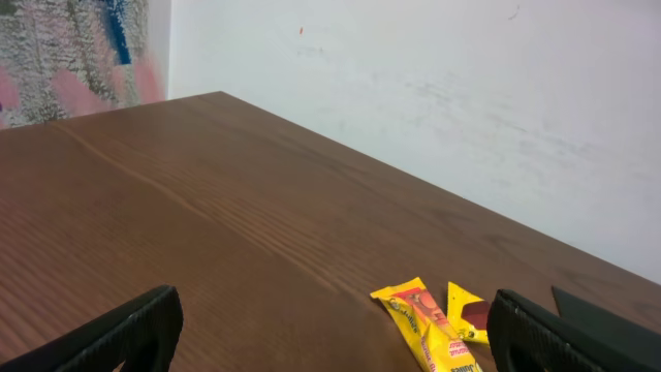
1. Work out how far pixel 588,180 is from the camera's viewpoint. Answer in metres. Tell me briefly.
Pixel 588,180 lies at roughly 0.538 metres from the camera.
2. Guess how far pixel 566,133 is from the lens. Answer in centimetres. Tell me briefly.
Pixel 566,133 has a depth from the camera of 53.2 centimetres.
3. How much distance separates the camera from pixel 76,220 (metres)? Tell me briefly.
The camera is separated from pixel 76,220 by 0.325 metres.
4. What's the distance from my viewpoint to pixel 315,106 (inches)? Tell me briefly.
From where the picture was taken, pixel 315,106 is about 27.9 inches away.
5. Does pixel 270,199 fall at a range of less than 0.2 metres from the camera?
no
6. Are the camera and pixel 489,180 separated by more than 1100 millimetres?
no
